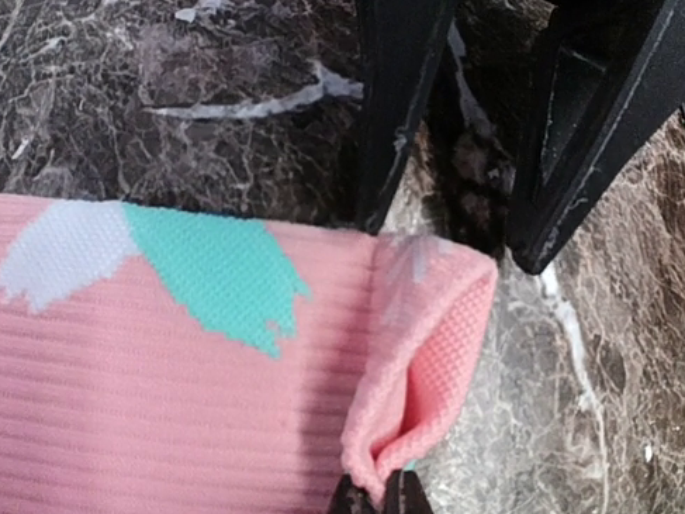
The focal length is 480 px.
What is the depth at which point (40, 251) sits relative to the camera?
91 millimetres

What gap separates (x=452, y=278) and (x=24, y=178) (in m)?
0.103

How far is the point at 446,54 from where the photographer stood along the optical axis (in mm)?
129

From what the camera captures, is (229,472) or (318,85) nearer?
(229,472)

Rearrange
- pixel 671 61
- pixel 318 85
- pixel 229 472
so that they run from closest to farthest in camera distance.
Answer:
pixel 671 61, pixel 229 472, pixel 318 85

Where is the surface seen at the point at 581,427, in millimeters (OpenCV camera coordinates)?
(65, 47, 115)

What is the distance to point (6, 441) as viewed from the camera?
83mm

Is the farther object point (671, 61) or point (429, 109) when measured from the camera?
point (429, 109)

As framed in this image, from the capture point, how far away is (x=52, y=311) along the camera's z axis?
0.090 m

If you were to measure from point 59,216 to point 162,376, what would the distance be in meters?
0.041

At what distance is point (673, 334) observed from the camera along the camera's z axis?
12.7 cm

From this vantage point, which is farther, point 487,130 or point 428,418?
point 487,130

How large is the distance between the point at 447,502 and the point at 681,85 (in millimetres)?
106

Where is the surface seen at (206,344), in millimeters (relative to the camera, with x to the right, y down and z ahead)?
(-28, 18, 97)

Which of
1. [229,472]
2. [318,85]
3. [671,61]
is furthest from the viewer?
[318,85]

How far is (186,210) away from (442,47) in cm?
6.7

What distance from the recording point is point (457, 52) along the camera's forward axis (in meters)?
0.130

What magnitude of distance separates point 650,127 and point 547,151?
0.101ft

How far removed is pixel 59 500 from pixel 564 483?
0.124 metres

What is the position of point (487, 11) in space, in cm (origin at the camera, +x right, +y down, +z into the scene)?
(4.6, -7.8, 13.6)

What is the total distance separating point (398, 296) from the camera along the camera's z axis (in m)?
0.097

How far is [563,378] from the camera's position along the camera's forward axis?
0.117 meters

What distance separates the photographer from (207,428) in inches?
3.71
